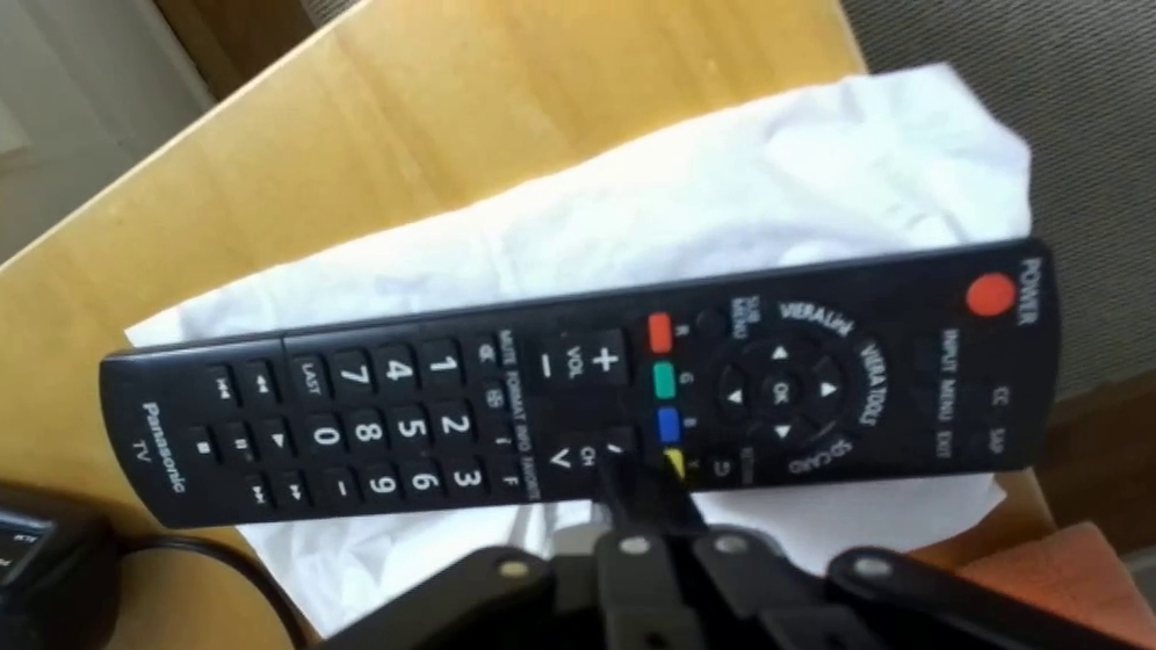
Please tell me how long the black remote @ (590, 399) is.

approximately 21.4 cm

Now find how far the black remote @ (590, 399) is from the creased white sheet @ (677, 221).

approximately 4.3 cm

